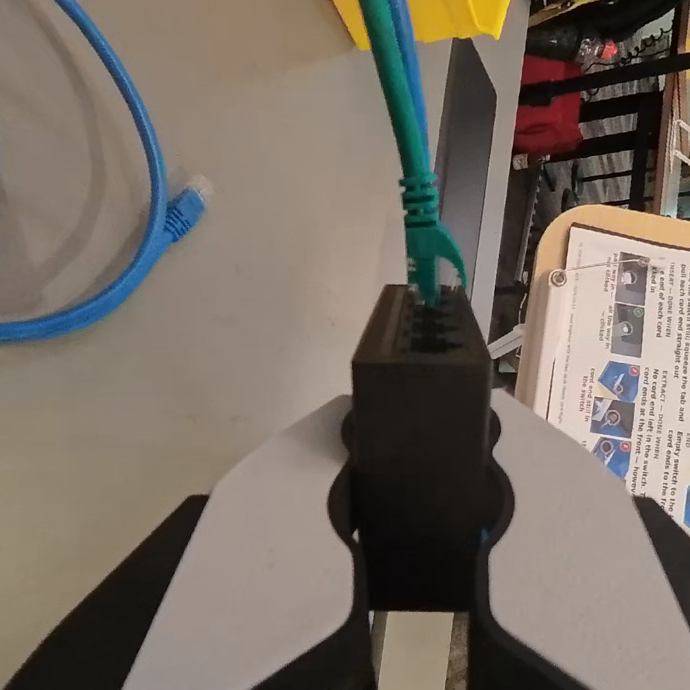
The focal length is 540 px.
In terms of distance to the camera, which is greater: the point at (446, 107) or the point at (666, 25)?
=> The point at (666, 25).
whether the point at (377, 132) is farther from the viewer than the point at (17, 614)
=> Yes.
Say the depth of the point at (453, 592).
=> 3.8 in.
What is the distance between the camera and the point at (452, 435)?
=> 3.5 in.
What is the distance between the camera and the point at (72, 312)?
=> 9.2 in.
